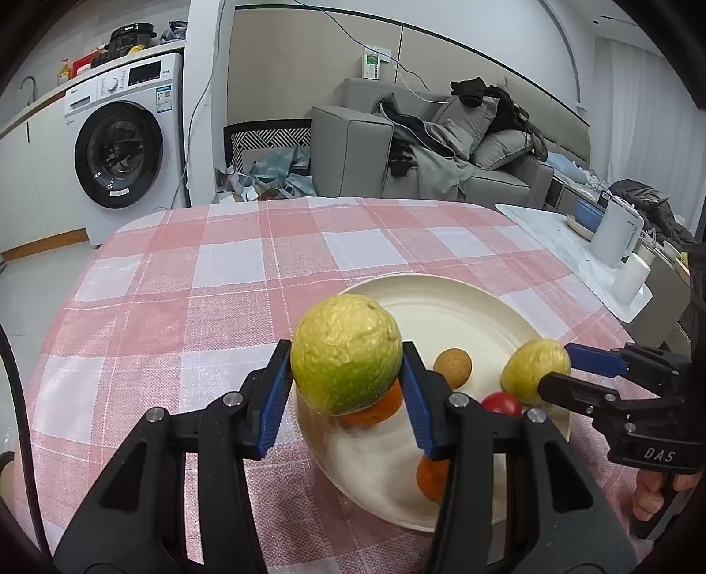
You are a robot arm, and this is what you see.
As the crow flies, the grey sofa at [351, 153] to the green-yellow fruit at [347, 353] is 1.23 m.
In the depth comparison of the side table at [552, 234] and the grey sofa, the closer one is the side table.
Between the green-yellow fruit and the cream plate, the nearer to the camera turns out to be the green-yellow fruit.
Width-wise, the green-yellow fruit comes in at 0.05 m.
